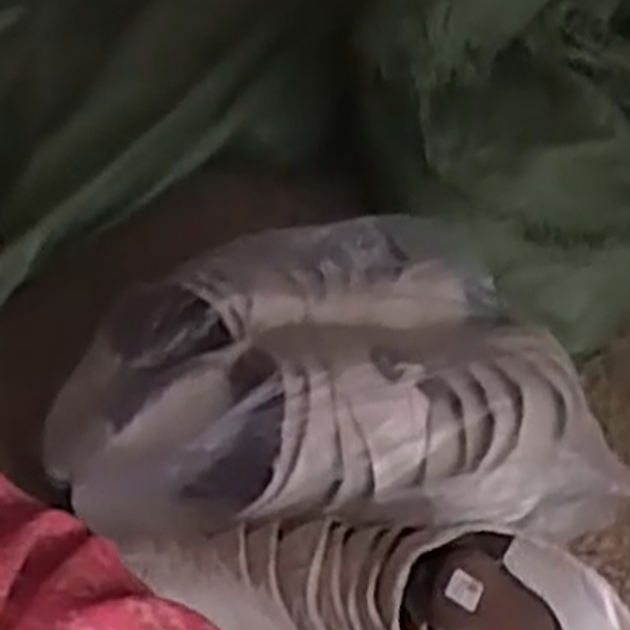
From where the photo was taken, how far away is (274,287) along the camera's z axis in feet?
3.370

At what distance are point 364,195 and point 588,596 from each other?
1.742 feet

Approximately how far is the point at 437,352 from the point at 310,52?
345 mm

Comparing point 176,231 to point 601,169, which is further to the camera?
point 176,231

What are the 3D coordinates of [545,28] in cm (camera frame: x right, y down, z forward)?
(21.5, -26.8, 109.4)

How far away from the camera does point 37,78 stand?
1.227m

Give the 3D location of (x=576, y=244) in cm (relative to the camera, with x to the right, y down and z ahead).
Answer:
(24.3, -6.6, 108.3)

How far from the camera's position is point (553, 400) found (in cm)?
96.9

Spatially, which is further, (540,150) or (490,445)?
(540,150)

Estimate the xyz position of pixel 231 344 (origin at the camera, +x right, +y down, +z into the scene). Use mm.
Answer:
(-69, 24, 977)

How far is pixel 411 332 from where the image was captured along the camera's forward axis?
3.239 feet

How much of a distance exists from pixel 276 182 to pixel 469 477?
0.485 m

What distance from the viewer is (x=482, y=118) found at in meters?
1.091

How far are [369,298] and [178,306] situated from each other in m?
0.167

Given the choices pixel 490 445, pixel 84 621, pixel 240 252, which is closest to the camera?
pixel 84 621

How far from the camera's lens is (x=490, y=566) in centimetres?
86.4

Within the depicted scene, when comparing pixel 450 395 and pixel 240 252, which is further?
pixel 240 252

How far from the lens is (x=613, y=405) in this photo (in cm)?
112.4

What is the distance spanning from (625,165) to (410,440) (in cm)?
41.0

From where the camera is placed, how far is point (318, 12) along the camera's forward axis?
1.176 metres

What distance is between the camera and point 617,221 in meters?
1.115

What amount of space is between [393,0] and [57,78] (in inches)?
14.52

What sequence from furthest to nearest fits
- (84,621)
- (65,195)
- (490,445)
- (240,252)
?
(65,195)
(240,252)
(490,445)
(84,621)
